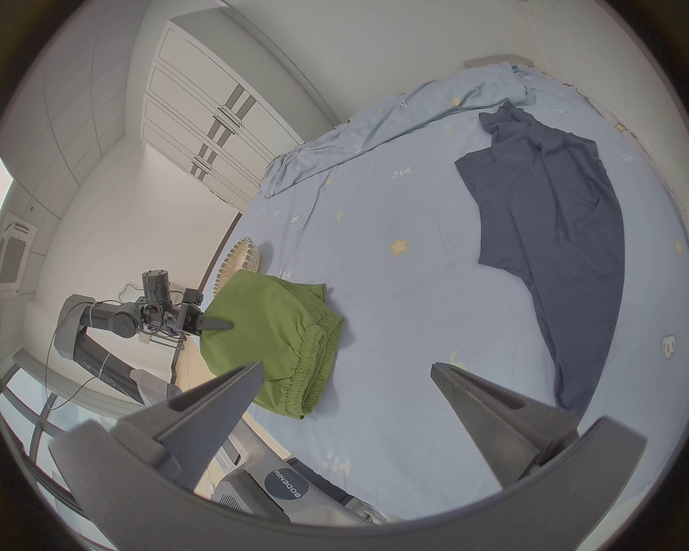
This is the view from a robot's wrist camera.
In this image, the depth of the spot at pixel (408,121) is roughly 0.502 m.
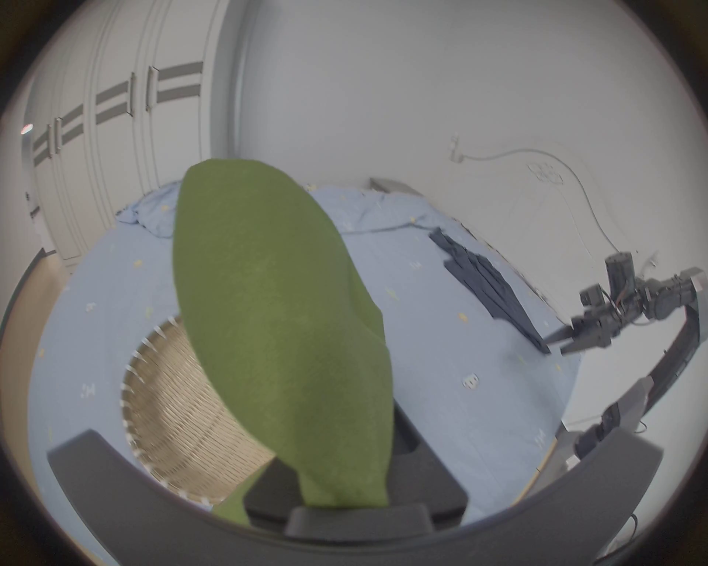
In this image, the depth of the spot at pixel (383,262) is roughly 0.630 m.
